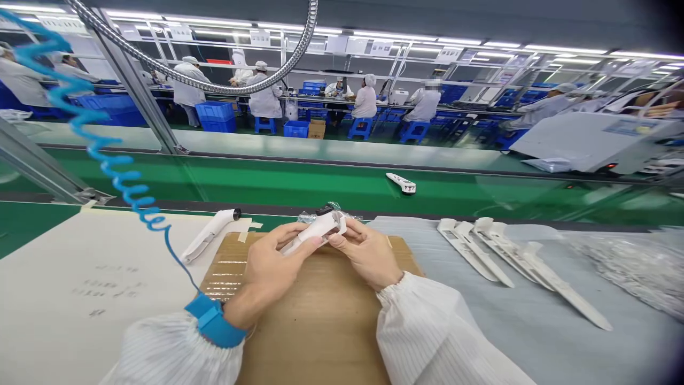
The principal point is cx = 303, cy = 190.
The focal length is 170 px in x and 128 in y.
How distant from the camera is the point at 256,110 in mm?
2996

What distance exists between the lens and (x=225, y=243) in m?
0.32

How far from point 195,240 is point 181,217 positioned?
11.3 cm

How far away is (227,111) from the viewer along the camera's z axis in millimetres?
3026

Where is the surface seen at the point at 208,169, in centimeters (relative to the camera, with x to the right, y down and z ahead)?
(-43.6, -12.8, 76.9)

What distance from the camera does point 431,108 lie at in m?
2.96

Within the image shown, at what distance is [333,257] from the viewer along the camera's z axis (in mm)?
299

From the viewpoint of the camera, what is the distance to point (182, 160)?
715mm

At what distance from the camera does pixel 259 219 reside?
376mm

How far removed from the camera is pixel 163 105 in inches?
160.94

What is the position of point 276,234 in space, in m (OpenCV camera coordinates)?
(-0.038, 0.084, 0.238)

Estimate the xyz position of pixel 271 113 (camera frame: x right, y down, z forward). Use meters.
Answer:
(-0.585, -1.858, 3.039)

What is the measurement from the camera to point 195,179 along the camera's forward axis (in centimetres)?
81.3
